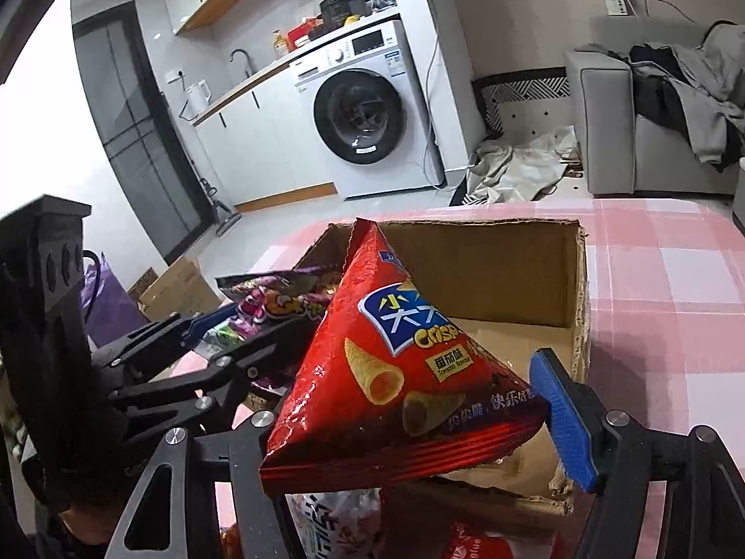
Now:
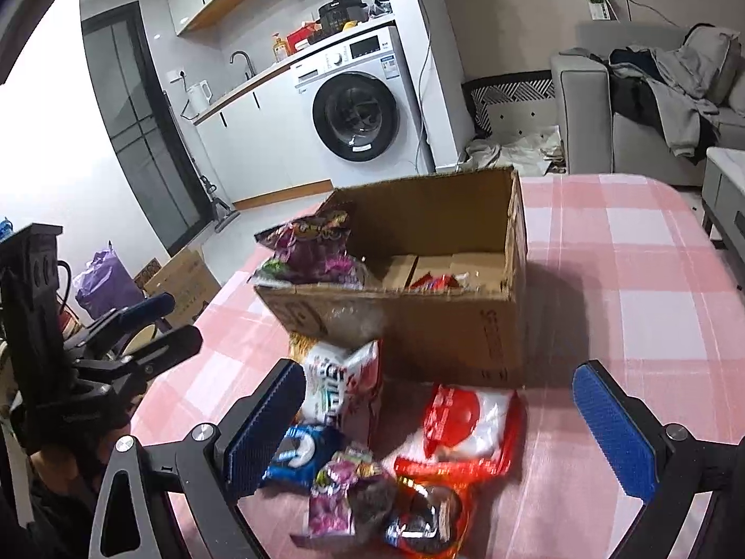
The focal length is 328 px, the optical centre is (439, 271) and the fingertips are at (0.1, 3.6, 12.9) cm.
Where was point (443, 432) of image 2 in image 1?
out of view
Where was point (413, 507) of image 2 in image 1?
out of view
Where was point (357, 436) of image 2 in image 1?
out of view
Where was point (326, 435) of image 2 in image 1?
out of view
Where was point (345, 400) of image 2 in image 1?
[338, 549]
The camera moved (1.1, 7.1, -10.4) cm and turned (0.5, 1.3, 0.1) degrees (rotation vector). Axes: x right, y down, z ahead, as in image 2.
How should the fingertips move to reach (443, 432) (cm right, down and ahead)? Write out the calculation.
In image 1: out of view, so can't triangulate
Estimated depth ≈ 23.0 cm
Right of the camera ≈ 0.3 cm
Down from the camera ≈ 12.3 cm
From the fingertips = (right, down, depth) − fingertips = (0.3, 12.3, 23.0) − (0.1, 3.6, 12.9) = (0.2, 8.7, 10.1) cm
Between the fingers? no
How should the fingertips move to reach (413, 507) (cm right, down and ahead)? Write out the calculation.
In image 1: out of view, so can't triangulate
Estimated depth ≈ 18.1 cm
Right of the camera ≈ -1.8 cm
Down from the camera ≈ 16.1 cm
From the fingertips = (right, down, depth) − fingertips = (-1.8, 16.1, 18.1) − (0.1, 3.6, 12.9) = (-1.9, 12.5, 5.2) cm
Between the fingers? no
